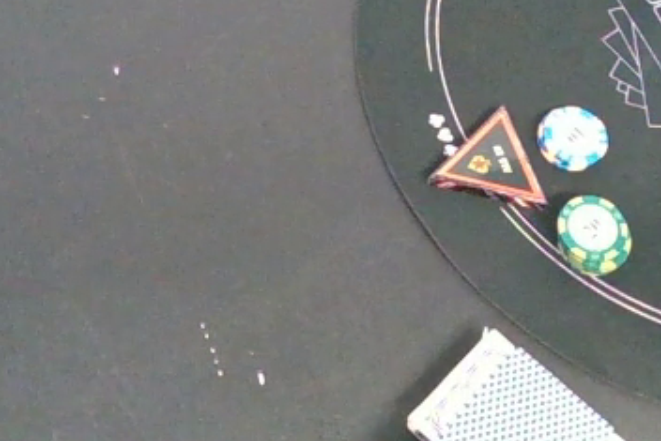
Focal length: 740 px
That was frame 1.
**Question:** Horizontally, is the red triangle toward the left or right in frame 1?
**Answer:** right

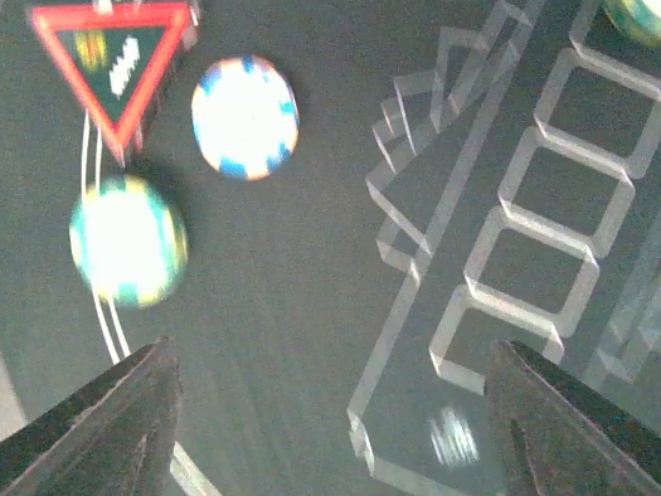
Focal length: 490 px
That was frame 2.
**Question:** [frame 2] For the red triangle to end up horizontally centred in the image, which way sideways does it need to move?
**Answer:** right

